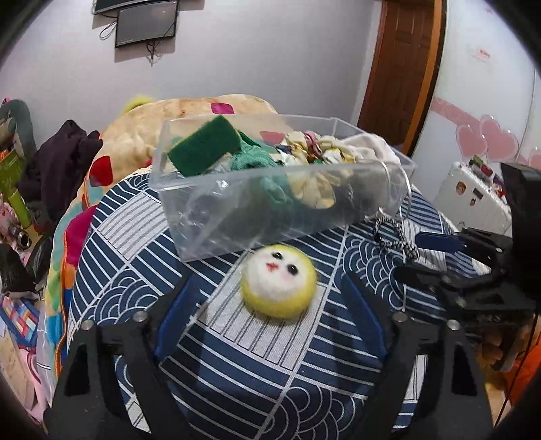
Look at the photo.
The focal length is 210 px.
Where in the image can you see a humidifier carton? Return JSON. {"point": null}
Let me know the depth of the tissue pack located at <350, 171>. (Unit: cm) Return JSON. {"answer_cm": null}
